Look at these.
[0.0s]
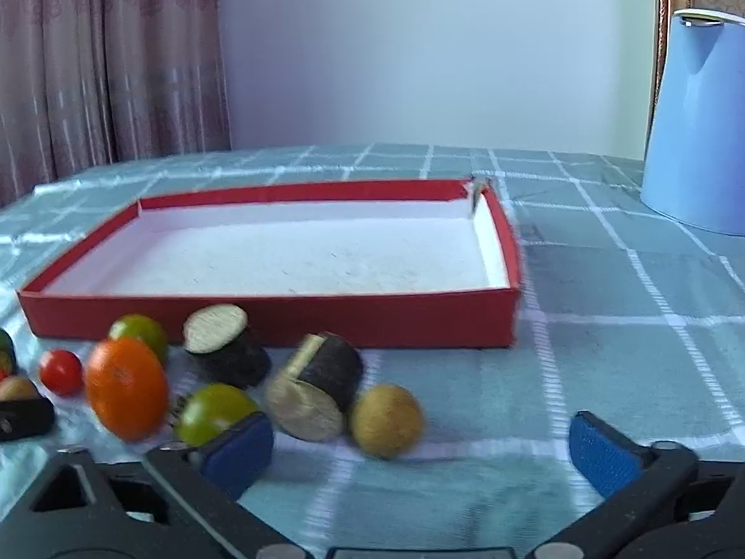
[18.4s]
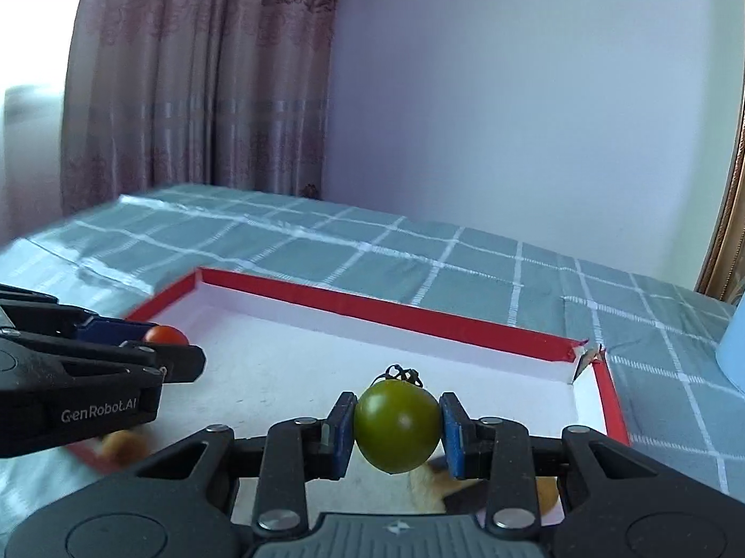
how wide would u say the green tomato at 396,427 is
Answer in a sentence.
I'd say 3.0 cm.
